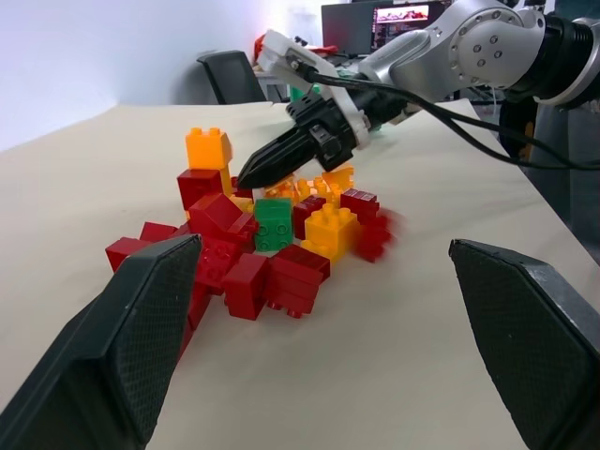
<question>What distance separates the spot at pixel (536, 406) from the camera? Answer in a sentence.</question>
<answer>It's 6.8cm away.</answer>
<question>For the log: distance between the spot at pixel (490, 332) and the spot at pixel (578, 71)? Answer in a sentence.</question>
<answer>That's roughly 29.3cm.</answer>
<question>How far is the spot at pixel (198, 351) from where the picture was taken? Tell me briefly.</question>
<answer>Depth: 22.2cm.</answer>
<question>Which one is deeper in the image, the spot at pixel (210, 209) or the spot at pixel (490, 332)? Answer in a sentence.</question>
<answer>That would be the spot at pixel (210, 209).</answer>
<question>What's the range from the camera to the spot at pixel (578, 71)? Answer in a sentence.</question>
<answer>I'd estimate 27.6cm.</answer>
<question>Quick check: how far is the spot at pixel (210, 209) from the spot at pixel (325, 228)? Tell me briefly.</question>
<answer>Roughly 8.5cm in a straight line.</answer>
